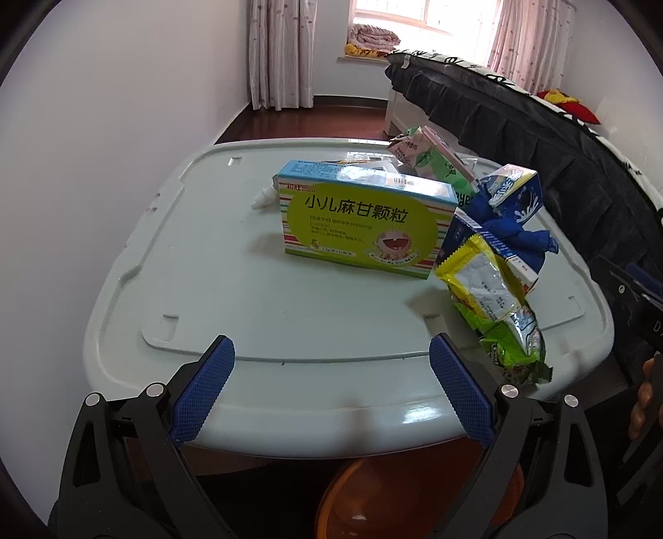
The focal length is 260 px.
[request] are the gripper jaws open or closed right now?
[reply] open
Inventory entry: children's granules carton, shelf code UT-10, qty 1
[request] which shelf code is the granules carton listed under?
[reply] shelf code UT-10
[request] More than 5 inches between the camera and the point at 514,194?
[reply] Yes
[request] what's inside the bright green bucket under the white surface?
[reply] The bucket under the white surface is orange, not green, and its contents aren't clear.
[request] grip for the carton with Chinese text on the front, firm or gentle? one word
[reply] gentle
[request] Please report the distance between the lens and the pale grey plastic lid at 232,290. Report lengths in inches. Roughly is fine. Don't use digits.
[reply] Eight inches
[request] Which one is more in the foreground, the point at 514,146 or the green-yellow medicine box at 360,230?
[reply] The green-yellow medicine box at 360,230
